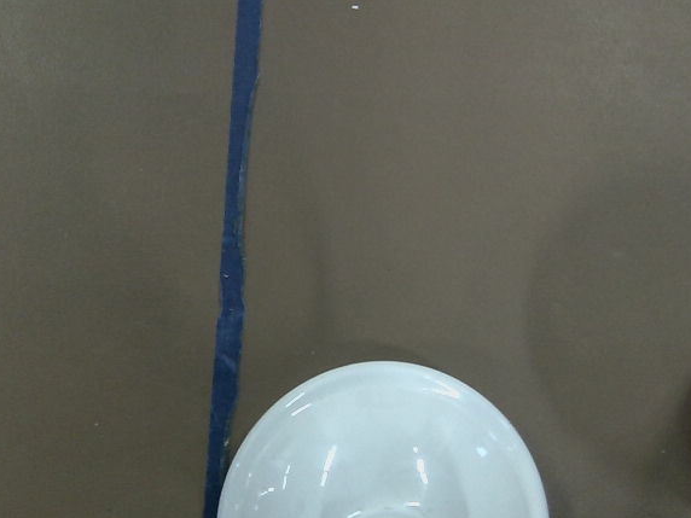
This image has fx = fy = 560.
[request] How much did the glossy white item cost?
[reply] Can't tell from the photo.
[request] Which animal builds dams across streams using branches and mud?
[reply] The beaver.
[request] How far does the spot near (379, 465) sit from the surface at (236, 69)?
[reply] 155 millimeters
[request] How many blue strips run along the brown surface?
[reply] There is one blue strip.
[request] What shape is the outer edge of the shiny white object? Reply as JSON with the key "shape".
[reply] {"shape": "round"}
